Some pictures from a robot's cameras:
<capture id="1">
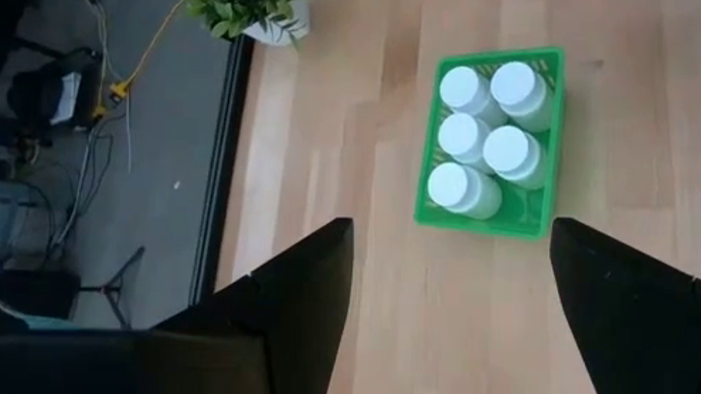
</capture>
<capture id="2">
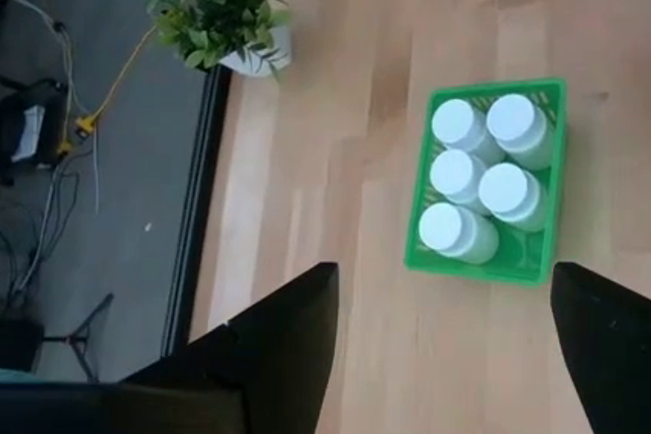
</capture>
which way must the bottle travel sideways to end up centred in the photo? Left
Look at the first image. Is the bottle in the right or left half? Right
